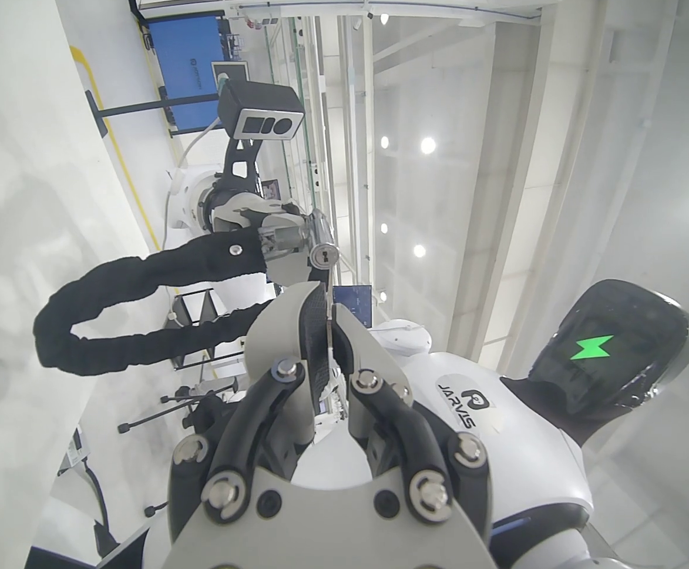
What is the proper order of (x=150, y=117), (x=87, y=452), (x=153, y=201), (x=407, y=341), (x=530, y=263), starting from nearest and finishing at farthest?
(x=407, y=341) → (x=87, y=452) → (x=153, y=201) → (x=150, y=117) → (x=530, y=263)

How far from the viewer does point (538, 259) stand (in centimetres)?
499.0

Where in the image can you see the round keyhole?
(326,254)

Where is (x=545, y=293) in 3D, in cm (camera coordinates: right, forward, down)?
(347.4, 493.5, 15.1)

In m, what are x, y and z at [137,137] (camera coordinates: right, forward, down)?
(-1.978, 2.569, -1.411)

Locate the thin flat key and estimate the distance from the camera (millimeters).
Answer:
(330, 335), 118 millimeters

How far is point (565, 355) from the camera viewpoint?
449 millimetres

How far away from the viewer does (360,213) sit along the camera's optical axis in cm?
580.6

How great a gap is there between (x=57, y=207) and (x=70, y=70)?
282mm

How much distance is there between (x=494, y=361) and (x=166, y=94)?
704.4 cm

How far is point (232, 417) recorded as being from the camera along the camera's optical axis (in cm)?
7.6

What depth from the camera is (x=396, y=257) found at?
19.758 feet

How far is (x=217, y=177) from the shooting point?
298 mm

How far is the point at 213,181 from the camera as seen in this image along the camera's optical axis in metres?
0.295

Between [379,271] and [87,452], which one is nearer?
[87,452]

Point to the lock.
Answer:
(318, 232)

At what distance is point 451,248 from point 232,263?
5402 mm

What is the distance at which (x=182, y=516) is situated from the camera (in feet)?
0.182

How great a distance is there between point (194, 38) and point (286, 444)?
4766 millimetres

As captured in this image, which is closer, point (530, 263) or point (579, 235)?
point (579, 235)
